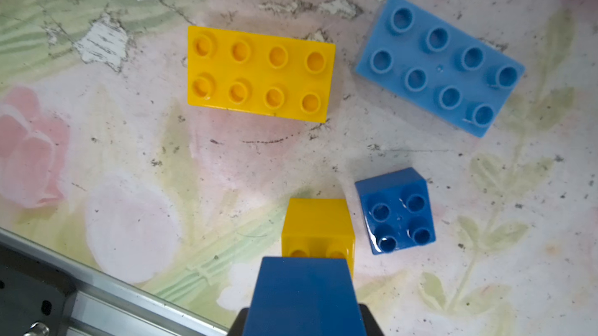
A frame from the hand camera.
(1) I want a half-size crop that excludes the light blue oblong brick at (x=440, y=64). Which half do I discard, left or right?
A. left B. right
Solution: B
(2) If the light blue oblong brick at (x=440, y=64) tows the dark blue lego brick at (x=303, y=299) behind it, which way is the pair heading in the image, right or left?
A. right B. left
Solution: A
(3) On a mirror-reversed display of this view, which side of the yellow oblong brick at (x=262, y=72) would the dark blue square brick at (x=397, y=210) show up on, left or right?
A. right B. left
Solution: B
(4) If you crop this photo a little at a time from the top edge, which of the light blue oblong brick at (x=440, y=64) or the dark blue square brick at (x=397, y=210) gets cut off first?
A. the dark blue square brick B. the light blue oblong brick
Solution: B
(5) If a plate must go to the right of both the dark blue square brick at (x=397, y=210) and the dark blue lego brick at (x=303, y=299) in the image, which one must it go beside, the dark blue square brick at (x=397, y=210) or the dark blue lego brick at (x=303, y=299)?
A. the dark blue square brick B. the dark blue lego brick
Solution: A
